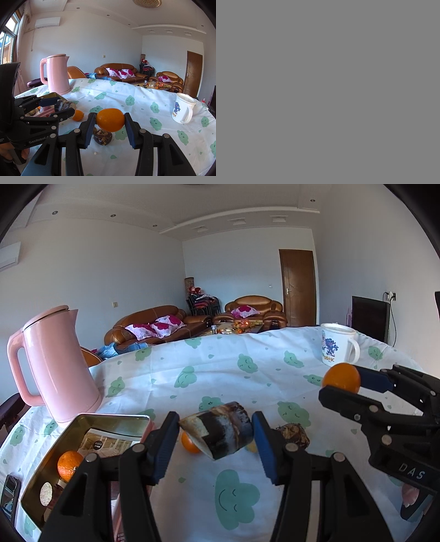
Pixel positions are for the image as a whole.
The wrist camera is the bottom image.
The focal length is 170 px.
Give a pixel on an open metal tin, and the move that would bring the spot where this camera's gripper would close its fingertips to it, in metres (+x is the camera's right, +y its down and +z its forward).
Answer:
(110, 418), offset (-0.149, 0.031, 0.068)

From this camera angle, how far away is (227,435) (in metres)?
0.10

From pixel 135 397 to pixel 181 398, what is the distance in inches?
4.03

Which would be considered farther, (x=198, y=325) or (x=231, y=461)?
(x=198, y=325)

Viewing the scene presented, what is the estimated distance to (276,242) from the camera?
305.8cm

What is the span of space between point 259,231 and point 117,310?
3.81m

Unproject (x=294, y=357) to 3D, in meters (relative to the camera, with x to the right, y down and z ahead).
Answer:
(0.206, -0.039, 0.402)

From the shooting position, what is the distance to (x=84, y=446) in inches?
7.43

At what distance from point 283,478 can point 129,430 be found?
0.701 ft

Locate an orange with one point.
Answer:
(68, 467)

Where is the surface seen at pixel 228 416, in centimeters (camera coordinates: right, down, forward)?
(0.9, 2.9, 10.7)

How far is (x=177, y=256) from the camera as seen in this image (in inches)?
145.00

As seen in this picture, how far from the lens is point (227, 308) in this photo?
3846 mm

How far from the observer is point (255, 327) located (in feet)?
7.12

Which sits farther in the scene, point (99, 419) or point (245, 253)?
point (245, 253)

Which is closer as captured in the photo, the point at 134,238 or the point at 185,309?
the point at 134,238

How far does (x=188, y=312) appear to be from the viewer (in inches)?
167.04

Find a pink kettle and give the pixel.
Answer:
[57,363]

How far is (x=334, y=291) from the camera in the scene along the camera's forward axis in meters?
2.45

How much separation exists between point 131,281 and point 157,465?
3.41 m
